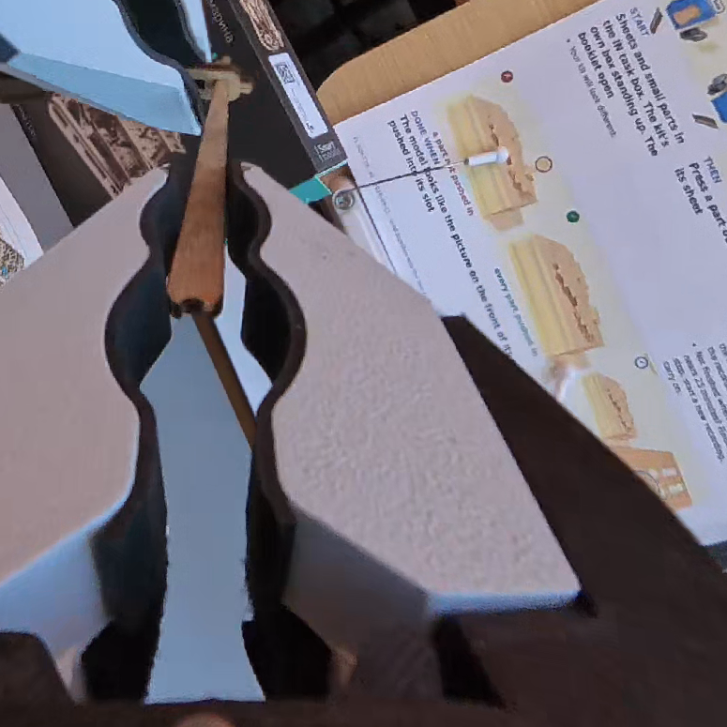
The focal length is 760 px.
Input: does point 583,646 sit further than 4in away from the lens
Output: No
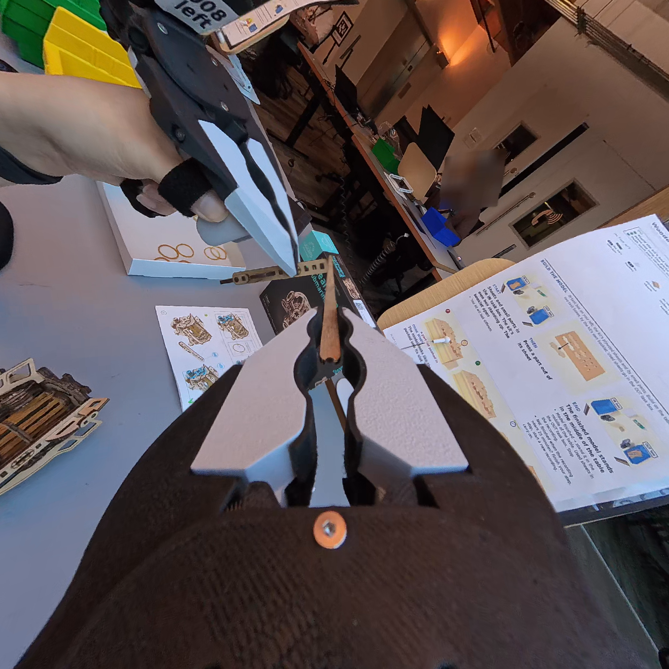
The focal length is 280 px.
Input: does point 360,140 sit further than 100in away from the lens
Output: No
